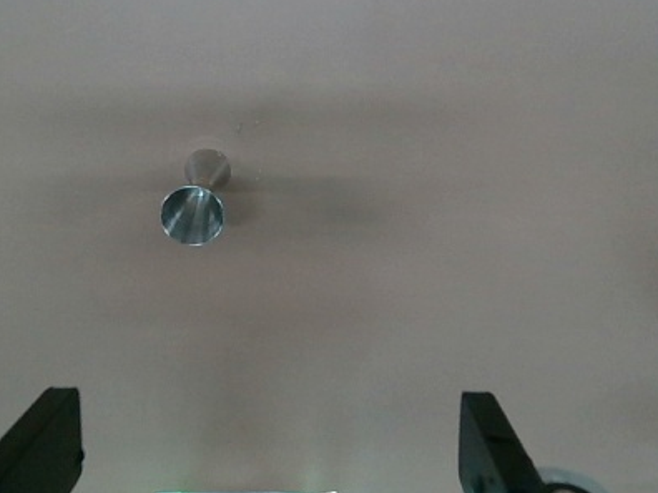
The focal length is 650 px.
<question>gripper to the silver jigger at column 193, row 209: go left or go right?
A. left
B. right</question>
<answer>A</answer>
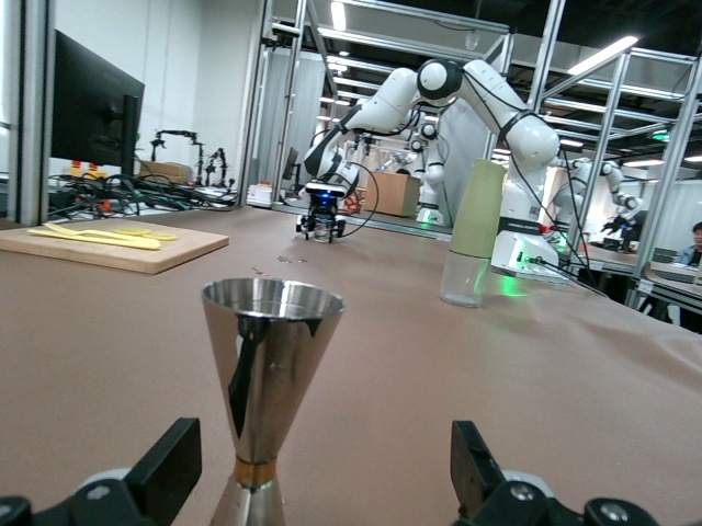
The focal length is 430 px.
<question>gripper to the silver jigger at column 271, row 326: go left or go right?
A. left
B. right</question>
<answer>A</answer>
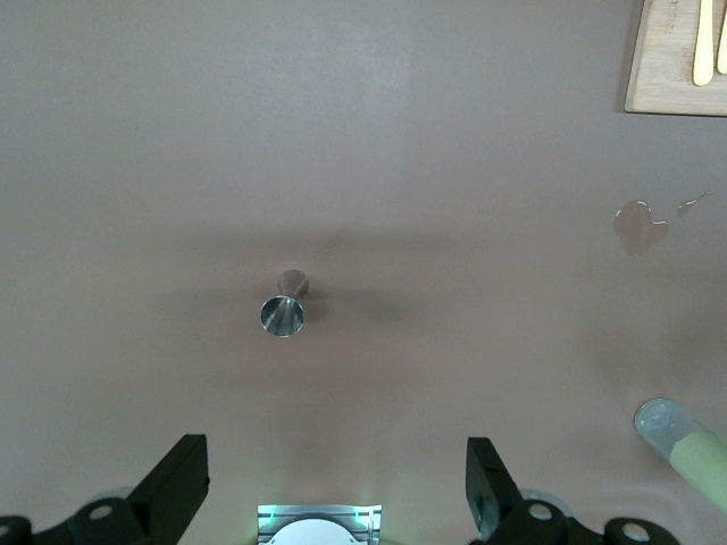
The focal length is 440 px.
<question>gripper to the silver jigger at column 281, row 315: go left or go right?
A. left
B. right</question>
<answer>A</answer>
